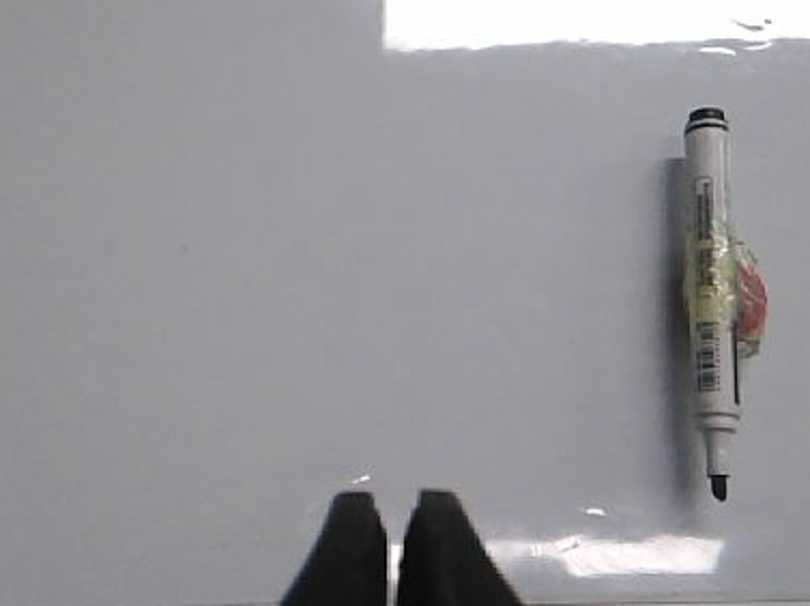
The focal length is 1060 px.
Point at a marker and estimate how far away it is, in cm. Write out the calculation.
Position in the image: (710, 256)
Endpoints: (708, 108), (716, 497)
Size in the image = √((716 - 708)² + (497 - 108)²) = 389 px
Physical size ≈ 13.5 cm
Distance from the camera = focal length × physical size / size in the image = 1060 × 13.5 / 389 = 36.8 cm
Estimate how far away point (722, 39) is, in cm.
41.5
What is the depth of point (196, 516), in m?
0.340
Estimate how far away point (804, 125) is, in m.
0.404
